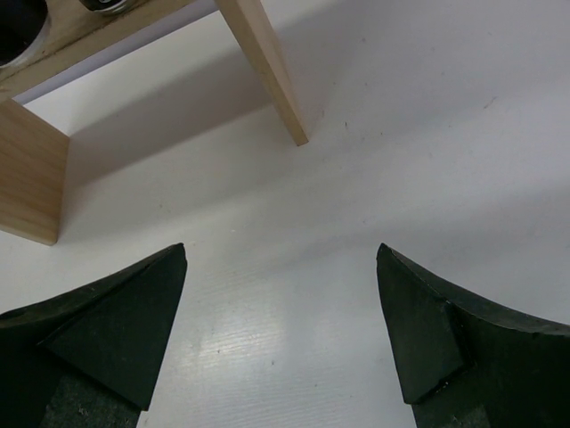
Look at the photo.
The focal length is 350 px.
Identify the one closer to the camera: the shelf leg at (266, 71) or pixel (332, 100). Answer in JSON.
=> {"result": "shelf leg at (266, 71)"}
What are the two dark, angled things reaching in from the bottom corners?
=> They look like the fingers of the gripper.
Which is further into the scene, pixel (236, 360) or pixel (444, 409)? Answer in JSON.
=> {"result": "pixel (236, 360)"}
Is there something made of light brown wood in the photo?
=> Yes, there is a light brown wooden structure at the top left.
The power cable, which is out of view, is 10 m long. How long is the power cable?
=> 10 m
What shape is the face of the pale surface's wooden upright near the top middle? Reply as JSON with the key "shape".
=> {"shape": "long, narrow rectangle"}
